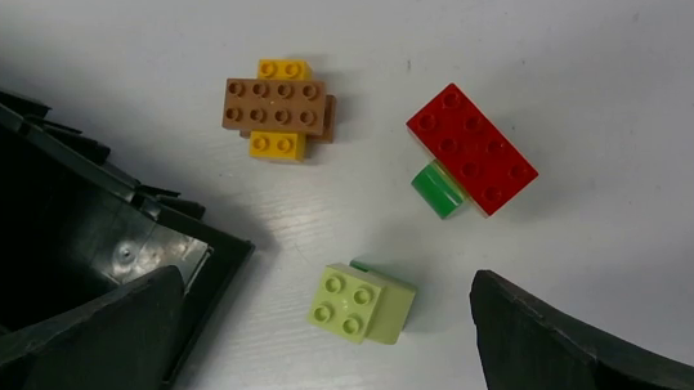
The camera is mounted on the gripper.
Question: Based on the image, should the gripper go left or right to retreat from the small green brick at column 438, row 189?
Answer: left

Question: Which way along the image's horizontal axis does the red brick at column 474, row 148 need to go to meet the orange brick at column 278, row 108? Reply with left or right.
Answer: left

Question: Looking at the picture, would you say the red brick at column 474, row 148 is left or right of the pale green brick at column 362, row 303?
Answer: right

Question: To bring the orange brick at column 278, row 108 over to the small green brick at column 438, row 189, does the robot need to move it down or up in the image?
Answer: down

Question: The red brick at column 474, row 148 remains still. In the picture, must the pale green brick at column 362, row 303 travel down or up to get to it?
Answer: up

